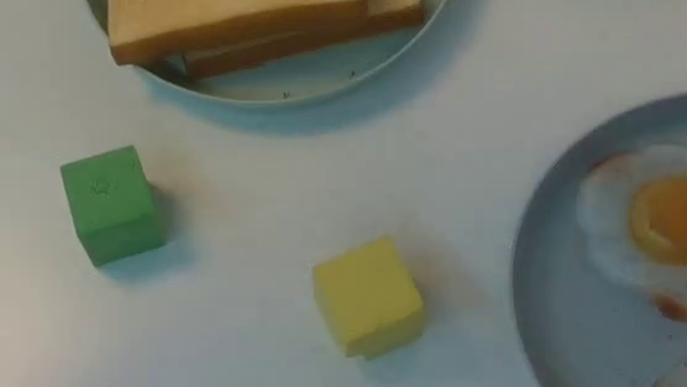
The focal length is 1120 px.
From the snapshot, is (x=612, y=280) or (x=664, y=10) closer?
(x=612, y=280)

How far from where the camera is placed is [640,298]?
0.476 metres

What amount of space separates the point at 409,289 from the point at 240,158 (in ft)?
0.369

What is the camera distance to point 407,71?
0.531 meters

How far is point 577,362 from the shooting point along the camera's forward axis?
46.5cm

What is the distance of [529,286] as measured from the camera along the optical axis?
478mm

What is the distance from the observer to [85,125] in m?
0.520

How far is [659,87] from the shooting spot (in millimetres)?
525

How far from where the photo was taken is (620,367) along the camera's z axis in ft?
1.520

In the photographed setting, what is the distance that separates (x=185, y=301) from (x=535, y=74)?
0.191 m

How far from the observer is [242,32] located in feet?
1.644

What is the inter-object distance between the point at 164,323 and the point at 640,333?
0.196 m

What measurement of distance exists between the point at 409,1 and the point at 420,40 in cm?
2.6

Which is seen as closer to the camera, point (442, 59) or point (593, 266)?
point (593, 266)

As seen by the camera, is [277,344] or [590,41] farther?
[590,41]

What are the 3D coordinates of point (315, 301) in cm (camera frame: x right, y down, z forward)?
(-1.2, 4.6, 48.0)

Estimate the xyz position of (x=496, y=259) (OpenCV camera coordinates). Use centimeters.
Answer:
(6.5, 2.8, 49.0)

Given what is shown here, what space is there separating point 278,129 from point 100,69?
0.093m

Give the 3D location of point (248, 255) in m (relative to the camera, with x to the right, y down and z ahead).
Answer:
(-0.041, 0.027, 0.491)

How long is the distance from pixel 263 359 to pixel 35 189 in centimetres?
13.5

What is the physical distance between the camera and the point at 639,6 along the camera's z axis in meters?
0.545
